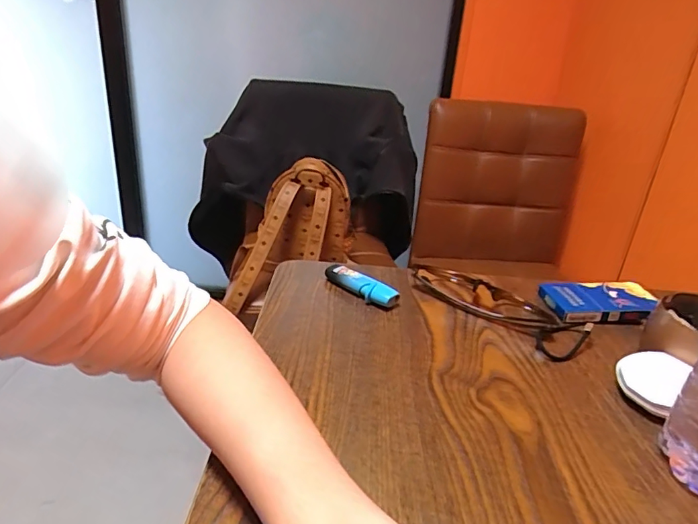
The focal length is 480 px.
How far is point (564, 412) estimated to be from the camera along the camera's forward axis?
341 millimetres

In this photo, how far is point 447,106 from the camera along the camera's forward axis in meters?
1.256

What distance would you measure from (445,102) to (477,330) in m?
0.971

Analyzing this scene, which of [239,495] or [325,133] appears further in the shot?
[325,133]

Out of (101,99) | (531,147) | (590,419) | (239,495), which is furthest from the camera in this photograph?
(101,99)

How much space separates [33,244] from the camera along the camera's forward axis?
23.2 centimetres

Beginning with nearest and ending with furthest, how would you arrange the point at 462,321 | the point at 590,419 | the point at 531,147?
1. the point at 590,419
2. the point at 462,321
3. the point at 531,147

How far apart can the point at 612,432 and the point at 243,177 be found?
1.135 m

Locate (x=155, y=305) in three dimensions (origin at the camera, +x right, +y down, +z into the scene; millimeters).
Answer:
(-119, 27, 298)

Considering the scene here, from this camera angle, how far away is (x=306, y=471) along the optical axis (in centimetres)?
22.0

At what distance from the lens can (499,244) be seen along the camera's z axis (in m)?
1.447

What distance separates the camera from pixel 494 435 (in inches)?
12.33

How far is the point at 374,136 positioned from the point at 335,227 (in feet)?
1.119

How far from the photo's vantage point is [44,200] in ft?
0.774

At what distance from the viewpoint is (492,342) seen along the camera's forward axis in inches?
16.27

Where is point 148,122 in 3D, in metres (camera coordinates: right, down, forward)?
(-0.705, -0.490, 1.706)

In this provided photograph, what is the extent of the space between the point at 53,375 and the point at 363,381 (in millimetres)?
1397

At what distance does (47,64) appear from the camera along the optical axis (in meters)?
1.557

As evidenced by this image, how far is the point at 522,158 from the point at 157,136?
48.51 inches

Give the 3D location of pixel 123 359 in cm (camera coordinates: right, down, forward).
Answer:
(-13.7, 5.9, 29.4)

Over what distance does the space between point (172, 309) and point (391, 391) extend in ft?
0.522

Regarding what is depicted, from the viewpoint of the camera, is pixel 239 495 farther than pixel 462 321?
No

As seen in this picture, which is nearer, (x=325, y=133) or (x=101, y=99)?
(x=325, y=133)
